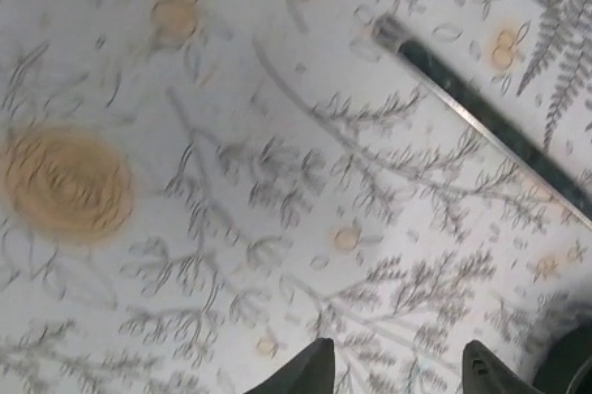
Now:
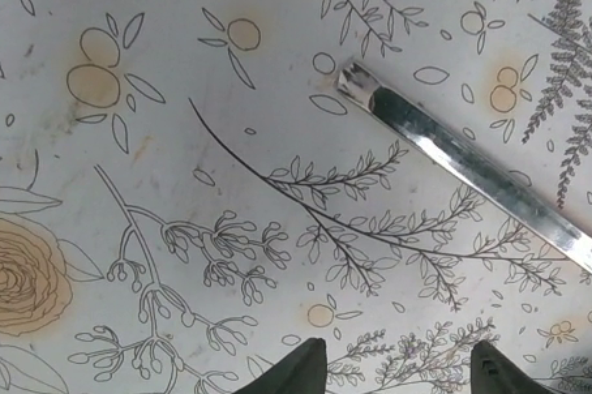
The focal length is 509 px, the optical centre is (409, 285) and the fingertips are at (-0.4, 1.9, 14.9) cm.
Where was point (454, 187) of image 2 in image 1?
[462, 130]
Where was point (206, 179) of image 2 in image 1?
[260, 108]
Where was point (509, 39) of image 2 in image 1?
[507, 9]
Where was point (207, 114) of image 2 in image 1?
[266, 50]
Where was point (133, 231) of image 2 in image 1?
[193, 151]
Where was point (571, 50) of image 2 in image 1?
[554, 21]
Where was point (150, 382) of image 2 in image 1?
[191, 298]
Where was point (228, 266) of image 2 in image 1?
[271, 189]
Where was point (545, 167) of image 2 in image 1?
[534, 118]
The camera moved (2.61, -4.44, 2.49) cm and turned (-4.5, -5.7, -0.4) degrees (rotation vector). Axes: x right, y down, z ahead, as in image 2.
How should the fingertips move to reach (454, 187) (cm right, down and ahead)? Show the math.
Match in image 1: (462, 130)
Lens distortion: small
With the camera's turn undone = (462, 130) rotated by (4.5, 5.7, 0.4) degrees = (517, 83)
Disparity in y = 83 - 187 = -104 px
Pixels from centre = 83 - 285 = -202 px
Depth = (focal length · move down - pixels from centre · move ahead) / disparity = (509 · (-4.44) - (-202) · 2.49) / (-104) = (-2259.96 - (-502.98)) / (-104) = -1756.98 / (-104) = 16.9 cm
Right of the camera = (x - centre x) · depth / focal length = (454 - 409) · 16.9 / 509 = 1.5 cm
Down from the camera = (y - centre y) · depth / focal length = (187 - 285) · 16.9 / 509 = -3.3 cm
Offset = (right, down, depth) - fingertips = (1.5, -3.3, 16.9) - (-0.4, 1.9, 14.9) = (1.9, -5.2, 2.0) cm
Between the fingers? no
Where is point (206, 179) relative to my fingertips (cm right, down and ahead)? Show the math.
Match in image 1: (260, 108)
Lens distortion: small
With the camera's turn undone = (260, 108) rotated by (4.5, 5.7, 0.4) degrees = (311, 66)
Disparity in y = 66 - 179 = -113 px
Pixels from centre = 66 - 285 = -219 px
Depth = (focal length · move down - pixels from centre · move ahead) / disparity = (509 · (-4.44) - (-219) · 2.49) / (-113) = (-2259.96 - (-545.31)) / (-113) = -1714.65 / (-113) = 15.2 cm
Right of the camera = (x - centre x) · depth / focal length = (206 - 409) · 15.2 / 509 = -6.1 cm
Down from the camera = (y - centre y) · depth / focal length = (179 - 285) · 15.2 / 509 = -3.2 cm
Offset = (right, down, depth) - fingertips = (-6.1, -3.2, 15.2) - (-0.4, 1.9, 14.9) = (-5.7, -5.1, 0.3) cm
Between the fingers? no
